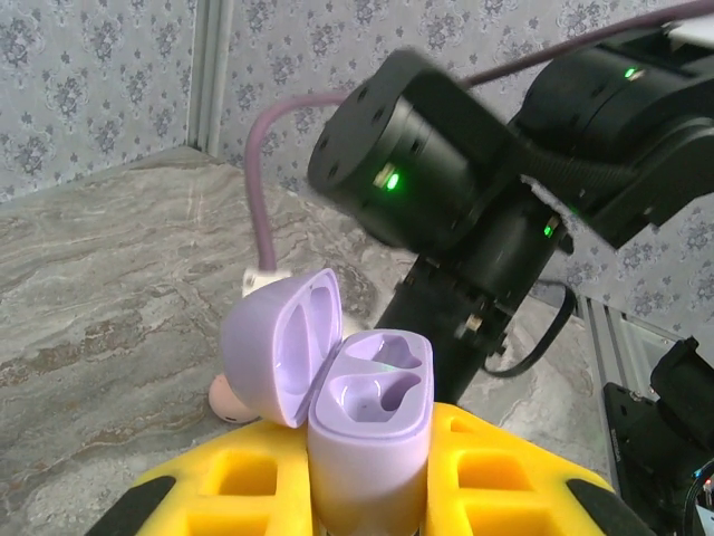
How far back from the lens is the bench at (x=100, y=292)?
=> 43.3 cm
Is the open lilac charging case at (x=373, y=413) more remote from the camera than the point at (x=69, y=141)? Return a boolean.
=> false
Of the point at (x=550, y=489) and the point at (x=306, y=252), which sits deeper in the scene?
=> the point at (x=306, y=252)
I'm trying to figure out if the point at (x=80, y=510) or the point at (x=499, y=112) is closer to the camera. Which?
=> the point at (x=80, y=510)
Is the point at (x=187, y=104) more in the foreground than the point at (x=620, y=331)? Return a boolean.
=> false
